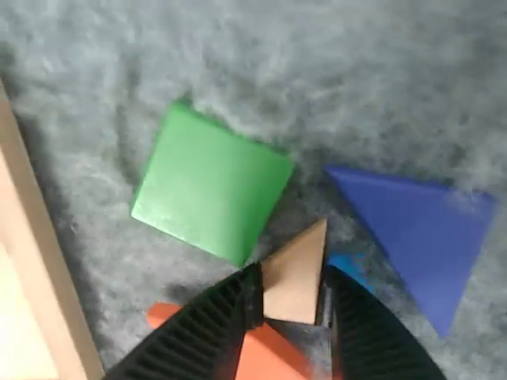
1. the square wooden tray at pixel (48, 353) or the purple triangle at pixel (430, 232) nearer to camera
purple triangle
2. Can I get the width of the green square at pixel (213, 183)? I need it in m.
0.035
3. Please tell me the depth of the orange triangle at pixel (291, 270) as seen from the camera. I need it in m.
0.117
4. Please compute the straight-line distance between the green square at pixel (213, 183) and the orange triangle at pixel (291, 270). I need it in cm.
3.3
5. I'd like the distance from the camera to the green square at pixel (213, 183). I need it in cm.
11.0
